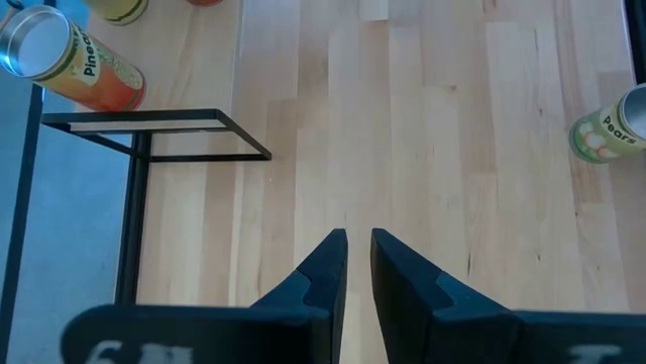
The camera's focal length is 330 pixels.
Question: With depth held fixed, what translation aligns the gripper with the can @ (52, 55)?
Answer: The gripper is lined up with the can @ (52, 55) once it moves 250 millimetres to the left and 66 millimetres up.

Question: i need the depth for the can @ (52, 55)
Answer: The photo places the can @ (52, 55) at a depth of 283 millimetres.

